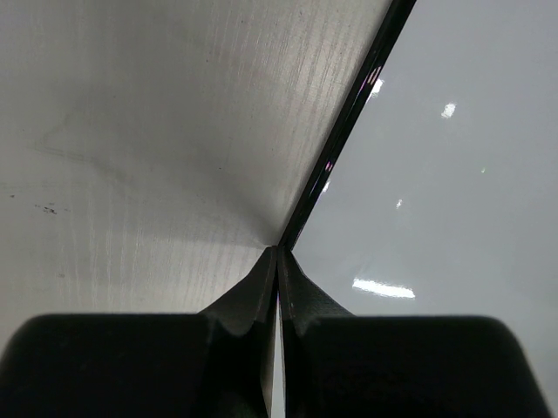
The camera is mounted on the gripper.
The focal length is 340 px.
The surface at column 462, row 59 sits 4.7 inches from the camera.
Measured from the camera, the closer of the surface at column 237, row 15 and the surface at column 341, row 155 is the surface at column 237, row 15.
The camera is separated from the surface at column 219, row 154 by 5.0 inches.
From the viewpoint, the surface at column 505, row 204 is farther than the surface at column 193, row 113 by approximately 1.7 inches.
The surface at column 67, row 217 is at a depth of 5.1 inches.
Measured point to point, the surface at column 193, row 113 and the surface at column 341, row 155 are 2.3 inches apart.
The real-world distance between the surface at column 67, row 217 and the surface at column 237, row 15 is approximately 3.8 inches.
